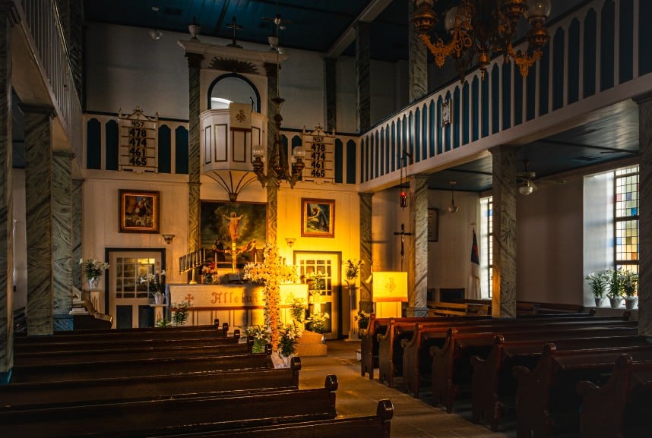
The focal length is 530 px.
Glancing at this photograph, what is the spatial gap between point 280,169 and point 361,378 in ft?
11.8

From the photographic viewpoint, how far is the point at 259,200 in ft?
41.6

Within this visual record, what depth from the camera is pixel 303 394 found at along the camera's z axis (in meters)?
3.33

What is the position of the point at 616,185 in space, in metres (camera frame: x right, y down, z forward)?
(6.27, -0.72, 11.38)

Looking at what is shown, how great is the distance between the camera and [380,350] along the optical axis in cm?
811

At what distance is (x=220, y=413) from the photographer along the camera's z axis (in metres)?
3.20

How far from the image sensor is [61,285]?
791 centimetres

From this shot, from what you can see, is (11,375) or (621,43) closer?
(11,375)

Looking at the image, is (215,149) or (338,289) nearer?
(215,149)

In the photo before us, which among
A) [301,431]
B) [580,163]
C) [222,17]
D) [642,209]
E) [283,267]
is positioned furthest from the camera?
[222,17]

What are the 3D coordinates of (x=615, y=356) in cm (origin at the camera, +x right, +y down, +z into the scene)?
(277, 132, 506)

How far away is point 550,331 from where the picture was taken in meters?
6.79

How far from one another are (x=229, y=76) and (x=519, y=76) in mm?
7106

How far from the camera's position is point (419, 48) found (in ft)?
35.8

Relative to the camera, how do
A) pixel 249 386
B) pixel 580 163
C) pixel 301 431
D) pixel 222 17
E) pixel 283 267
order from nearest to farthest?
pixel 301 431 → pixel 249 386 → pixel 283 267 → pixel 580 163 → pixel 222 17

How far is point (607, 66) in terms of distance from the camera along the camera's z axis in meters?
6.30

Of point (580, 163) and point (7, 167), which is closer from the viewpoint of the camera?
point (7, 167)

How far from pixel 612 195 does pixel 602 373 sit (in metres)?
7.31

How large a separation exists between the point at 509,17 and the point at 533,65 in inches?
147

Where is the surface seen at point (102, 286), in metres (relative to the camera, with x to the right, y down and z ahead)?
(-4.84, 1.47, 11.45)

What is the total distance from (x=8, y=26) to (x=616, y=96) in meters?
6.15

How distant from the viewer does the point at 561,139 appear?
8555mm

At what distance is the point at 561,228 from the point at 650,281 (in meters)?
6.56
